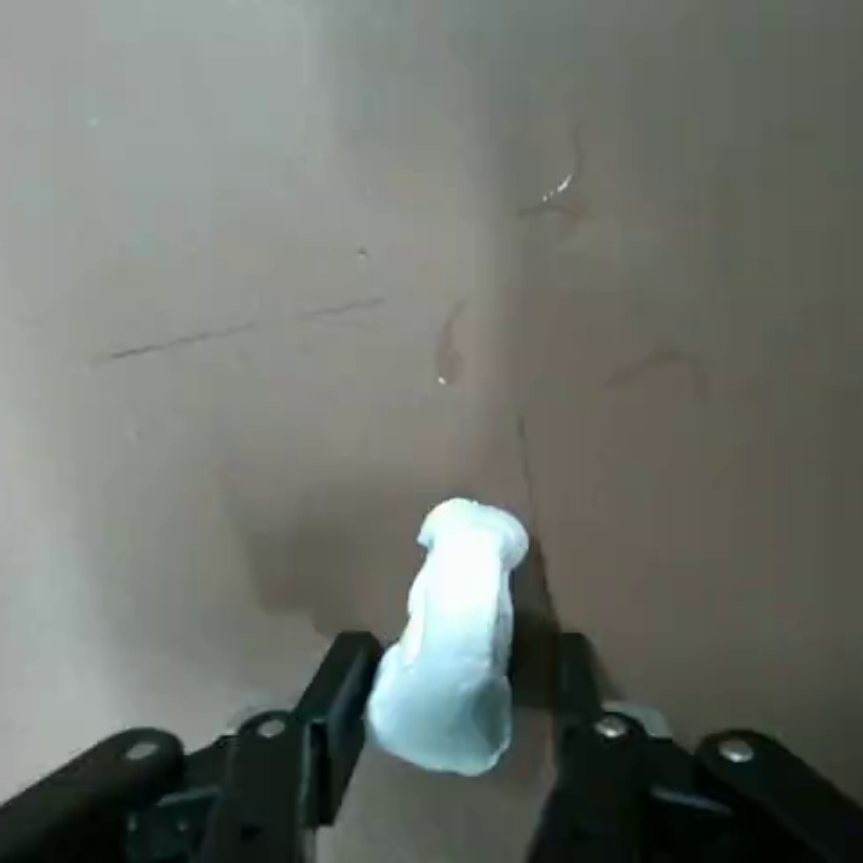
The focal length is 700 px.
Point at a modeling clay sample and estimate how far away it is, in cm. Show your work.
Location: (450, 646)
Endpoints: (426, 770), (498, 507)
Size in the image = sqrt((498 - 426)**2 + (770 - 507)**2) = 273 px
Actual size ~ 5.3 cm
Depth = focal length * actual size / size in the image = 700 * 5.3 / 273 = 13.6 cm
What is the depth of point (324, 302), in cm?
14.3
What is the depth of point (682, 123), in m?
0.14
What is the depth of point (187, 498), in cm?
15.1
